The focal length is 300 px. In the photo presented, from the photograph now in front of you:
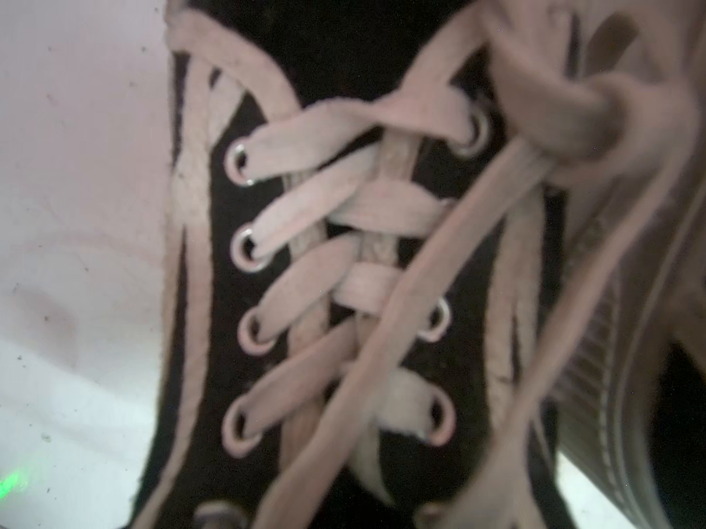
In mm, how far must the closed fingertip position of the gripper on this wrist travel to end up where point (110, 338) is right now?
98

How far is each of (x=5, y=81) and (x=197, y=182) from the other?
8.8 centimetres

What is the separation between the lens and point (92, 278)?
0.354ft

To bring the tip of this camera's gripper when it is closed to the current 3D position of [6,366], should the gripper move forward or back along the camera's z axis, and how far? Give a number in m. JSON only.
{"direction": "forward", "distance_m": 0.027}

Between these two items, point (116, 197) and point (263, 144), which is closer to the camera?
point (263, 144)

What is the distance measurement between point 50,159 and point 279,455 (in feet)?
0.384

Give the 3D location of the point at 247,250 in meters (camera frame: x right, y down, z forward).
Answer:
(-0.023, -0.003, 0.064)

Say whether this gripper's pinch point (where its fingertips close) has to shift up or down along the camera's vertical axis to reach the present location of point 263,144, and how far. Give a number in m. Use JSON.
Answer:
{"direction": "up", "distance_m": 0.074}

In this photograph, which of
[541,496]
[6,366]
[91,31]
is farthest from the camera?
[6,366]

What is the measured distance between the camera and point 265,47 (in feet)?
0.206

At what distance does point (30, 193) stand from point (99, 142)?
0.034 m

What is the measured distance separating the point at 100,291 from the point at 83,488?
0.099 meters

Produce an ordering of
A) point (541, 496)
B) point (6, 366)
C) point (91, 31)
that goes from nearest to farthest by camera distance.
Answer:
1. point (541, 496)
2. point (91, 31)
3. point (6, 366)

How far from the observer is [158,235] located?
10.1 cm

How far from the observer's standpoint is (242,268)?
0.207 ft

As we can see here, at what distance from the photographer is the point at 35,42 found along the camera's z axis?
0.288 ft

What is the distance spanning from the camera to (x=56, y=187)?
10.0cm

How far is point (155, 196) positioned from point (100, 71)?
3.7cm

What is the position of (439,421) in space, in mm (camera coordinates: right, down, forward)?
(17, 29, 60)

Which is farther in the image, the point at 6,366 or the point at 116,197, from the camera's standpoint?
the point at 6,366

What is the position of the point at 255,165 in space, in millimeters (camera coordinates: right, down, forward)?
(-21, -20, 63)

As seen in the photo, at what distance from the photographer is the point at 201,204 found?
6.5cm

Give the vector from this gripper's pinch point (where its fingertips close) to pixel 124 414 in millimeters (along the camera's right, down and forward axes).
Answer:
(-95, 8, 28)

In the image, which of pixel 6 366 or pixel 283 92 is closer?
pixel 283 92

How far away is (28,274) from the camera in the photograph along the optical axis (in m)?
0.110

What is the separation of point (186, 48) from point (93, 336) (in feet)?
0.353

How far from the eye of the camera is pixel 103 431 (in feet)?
0.416
